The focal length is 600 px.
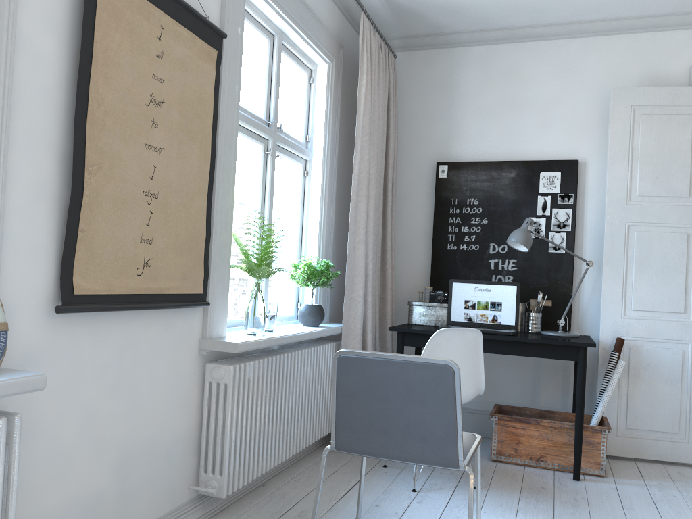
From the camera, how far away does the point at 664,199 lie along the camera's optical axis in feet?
12.3

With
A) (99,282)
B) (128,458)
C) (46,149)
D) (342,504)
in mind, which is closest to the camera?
(46,149)

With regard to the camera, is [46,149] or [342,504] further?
[342,504]

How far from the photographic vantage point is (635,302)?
3.74m

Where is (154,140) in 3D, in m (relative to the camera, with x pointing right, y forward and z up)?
(-0.67, 2.09, 0.45)

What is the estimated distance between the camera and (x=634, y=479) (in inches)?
132

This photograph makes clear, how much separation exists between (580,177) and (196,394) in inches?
114

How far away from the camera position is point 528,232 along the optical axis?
3.64m

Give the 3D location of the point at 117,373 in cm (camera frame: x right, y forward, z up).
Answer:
(-77, 202, -35)

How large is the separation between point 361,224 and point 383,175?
0.56 meters

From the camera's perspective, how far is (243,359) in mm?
2682

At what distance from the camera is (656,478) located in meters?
3.39

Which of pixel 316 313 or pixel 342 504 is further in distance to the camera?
pixel 316 313

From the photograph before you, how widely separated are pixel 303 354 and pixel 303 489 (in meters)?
0.67

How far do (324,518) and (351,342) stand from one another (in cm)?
125

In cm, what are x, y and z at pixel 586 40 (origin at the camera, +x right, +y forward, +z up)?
(162, 403, 155)

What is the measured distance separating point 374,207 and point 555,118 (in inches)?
56.8

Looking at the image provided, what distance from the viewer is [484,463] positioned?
3.50 m

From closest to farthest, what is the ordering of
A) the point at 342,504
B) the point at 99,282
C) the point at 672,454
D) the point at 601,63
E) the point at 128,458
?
1. the point at 99,282
2. the point at 128,458
3. the point at 342,504
4. the point at 672,454
5. the point at 601,63

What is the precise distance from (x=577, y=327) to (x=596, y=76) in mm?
1679

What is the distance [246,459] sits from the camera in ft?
8.58

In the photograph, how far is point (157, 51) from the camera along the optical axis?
6.81 feet

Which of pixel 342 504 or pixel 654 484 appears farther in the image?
pixel 654 484
